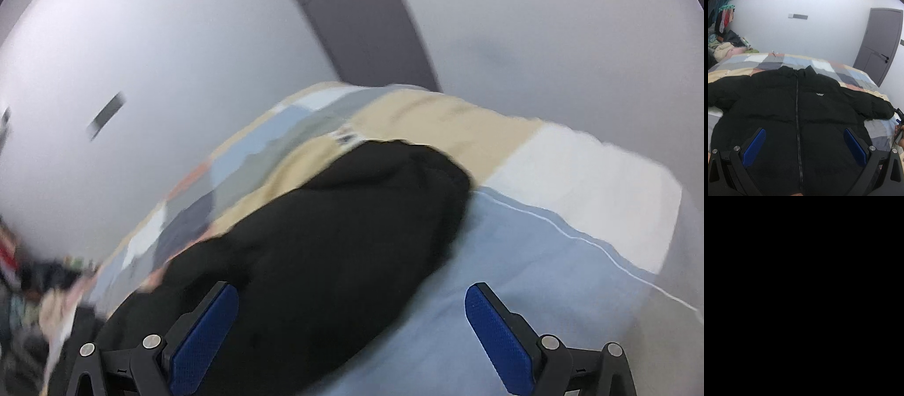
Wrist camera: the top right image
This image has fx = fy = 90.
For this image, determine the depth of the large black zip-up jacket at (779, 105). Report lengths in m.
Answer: 0.296 m
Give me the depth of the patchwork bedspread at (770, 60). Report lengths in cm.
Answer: 68.7 cm
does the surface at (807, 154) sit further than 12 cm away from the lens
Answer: yes
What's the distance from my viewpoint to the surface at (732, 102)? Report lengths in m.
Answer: 0.263 m
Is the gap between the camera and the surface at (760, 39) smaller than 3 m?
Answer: yes
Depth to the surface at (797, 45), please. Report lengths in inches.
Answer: 61.4 in
